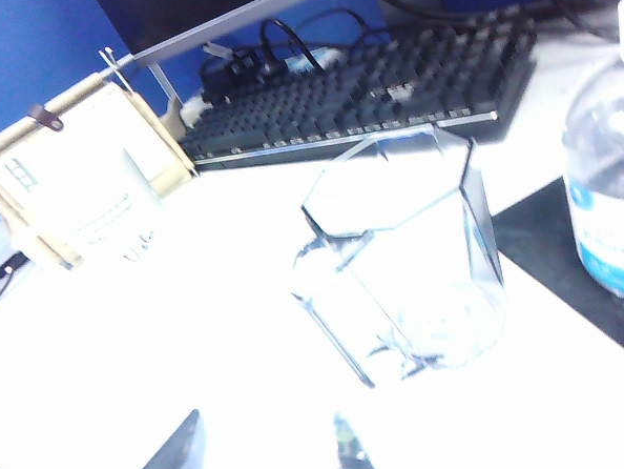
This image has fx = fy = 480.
Looking through the camera, the spot at [203, 285] is about 40.3 cm away.
The range from the camera to the spot at [252, 451] is 25.9 cm.
By my estimate, the spot at [70, 57] is 74.9 cm from the camera.
The camera sees the spot at [532, 315] at a depth of 24.7 cm.
The spot at [84, 205] sits 35.0 cm from the camera.
From where the picture was taken, the spot at [245, 40] is about 66.1 cm away.
Relative to the camera, the spot at [410, 431] sits at a depth of 22.9 cm.
Between the spot at [245, 40] and the spot at [70, 57], the distance is 29.9 cm.
